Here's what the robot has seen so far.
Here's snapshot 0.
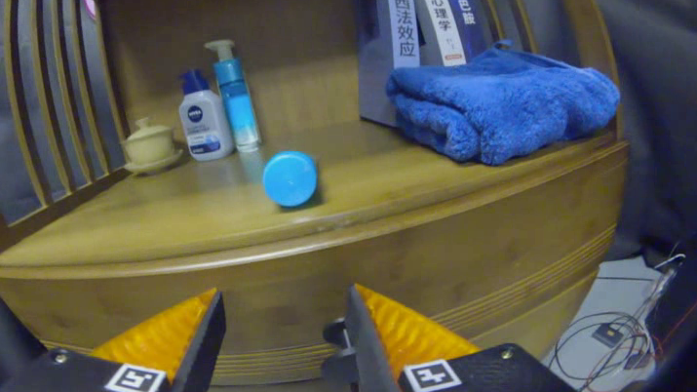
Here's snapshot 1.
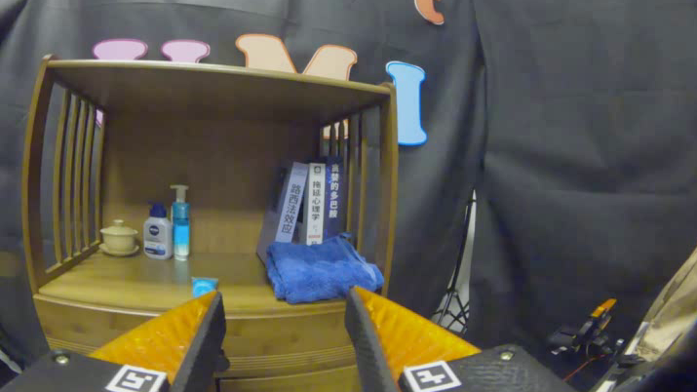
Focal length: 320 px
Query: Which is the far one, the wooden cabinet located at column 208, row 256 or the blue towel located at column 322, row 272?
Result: wooden cabinet
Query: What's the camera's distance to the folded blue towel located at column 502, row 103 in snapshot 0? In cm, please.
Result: 17.9
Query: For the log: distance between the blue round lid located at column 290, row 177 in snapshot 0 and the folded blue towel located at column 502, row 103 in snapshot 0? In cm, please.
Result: 14.3
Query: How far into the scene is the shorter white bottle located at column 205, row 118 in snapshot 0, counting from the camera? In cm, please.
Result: 37.5
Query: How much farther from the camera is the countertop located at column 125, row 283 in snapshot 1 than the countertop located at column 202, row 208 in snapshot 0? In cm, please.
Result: 21.4
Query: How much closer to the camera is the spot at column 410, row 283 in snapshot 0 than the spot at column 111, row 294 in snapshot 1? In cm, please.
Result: 19.9
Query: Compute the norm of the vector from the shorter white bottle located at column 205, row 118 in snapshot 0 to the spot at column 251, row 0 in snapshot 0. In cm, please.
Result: 24.9
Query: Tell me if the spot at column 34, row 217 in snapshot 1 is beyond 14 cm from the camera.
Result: yep
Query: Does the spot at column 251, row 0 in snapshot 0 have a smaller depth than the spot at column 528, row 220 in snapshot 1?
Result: yep
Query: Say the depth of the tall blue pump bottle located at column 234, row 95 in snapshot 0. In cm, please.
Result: 39.3
